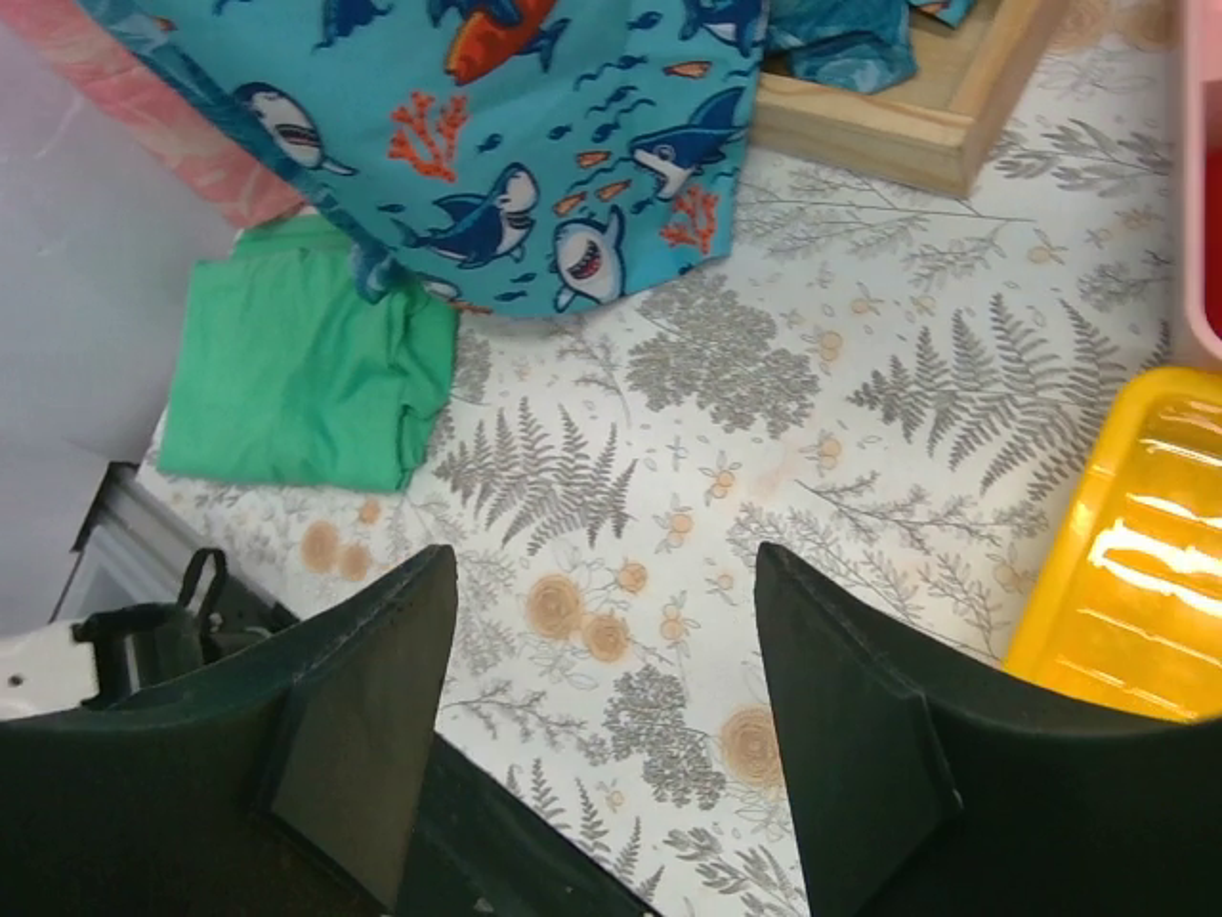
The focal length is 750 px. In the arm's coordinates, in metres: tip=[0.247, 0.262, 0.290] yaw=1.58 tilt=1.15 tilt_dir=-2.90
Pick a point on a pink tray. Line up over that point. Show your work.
Pink tray: at (1190, 333)
Going straight down, the gripper lands at: (862, 606)
Offset right in the picture ≈ 0.138 m
Offset up in the picture ≈ 0.094 m
Picture right, in the arm's axes = (cos(yaw), sin(yaw)) = (cos(1.58), sin(1.58)) = (-0.009, 1.000)
Picture up, in the arm's axes = (-sin(yaw), cos(yaw)) = (-1.000, -0.009)
Move = offset right × picture right + offset up × picture up = 0.138 × (-0.009, 1.000) + 0.094 × (-1.000, -0.009) = (-0.095, 0.137) m
Goal = tip + move = (0.247, 0.262) + (-0.095, 0.137) = (0.152, 0.399) m
Length of the move = √((-0.095)² + 0.137²) = 0.167 m
Lined up before moving (within 0.02 m)? 0.167 ≥ 0.02, so no
